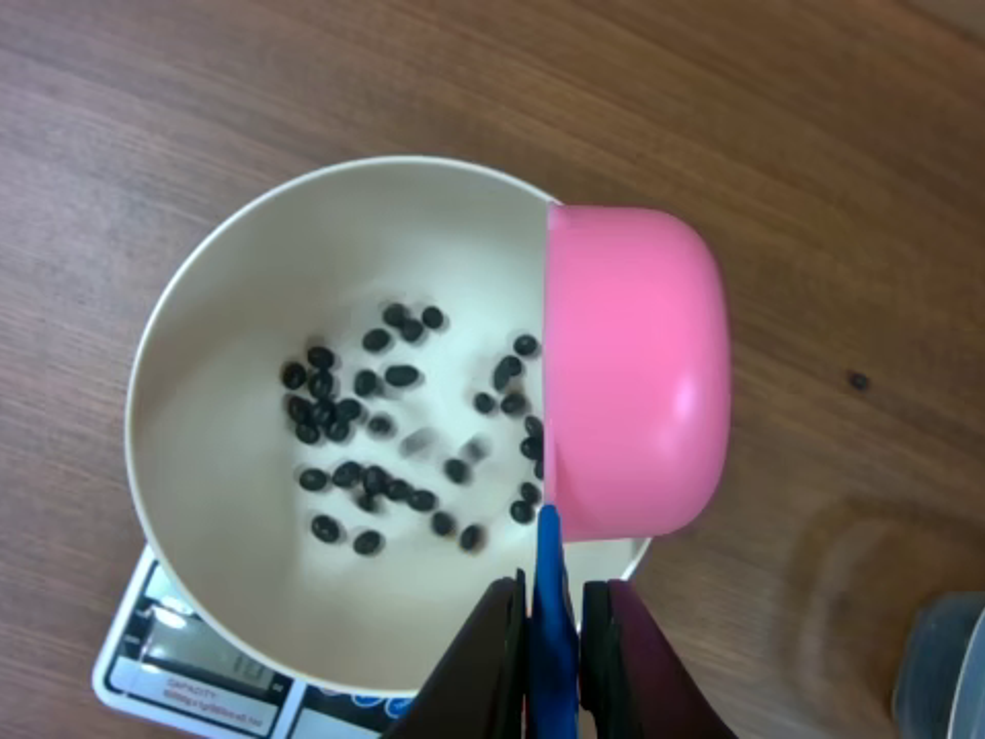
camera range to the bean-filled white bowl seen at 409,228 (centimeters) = 24.3
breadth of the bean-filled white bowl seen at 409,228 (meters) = 0.138
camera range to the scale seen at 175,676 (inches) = 10.2
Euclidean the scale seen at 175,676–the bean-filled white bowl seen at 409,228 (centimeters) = 19.9
